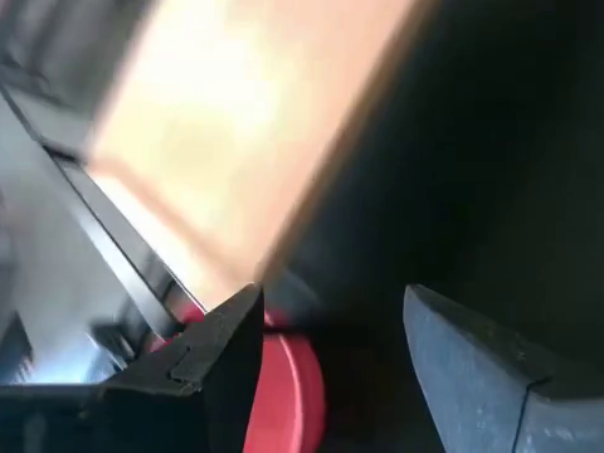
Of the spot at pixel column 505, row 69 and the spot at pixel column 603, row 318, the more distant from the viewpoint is the spot at pixel column 505, row 69.
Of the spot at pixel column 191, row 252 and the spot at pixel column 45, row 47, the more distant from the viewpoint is the spot at pixel column 45, row 47.
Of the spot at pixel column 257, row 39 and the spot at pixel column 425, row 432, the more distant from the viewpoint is the spot at pixel column 425, row 432.
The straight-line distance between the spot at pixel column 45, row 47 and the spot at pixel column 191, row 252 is 289 cm.
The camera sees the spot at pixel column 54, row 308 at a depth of 212 cm.
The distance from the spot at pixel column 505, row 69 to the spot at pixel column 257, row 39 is 18 cm.
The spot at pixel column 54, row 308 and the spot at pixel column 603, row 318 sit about 244 cm from each other.
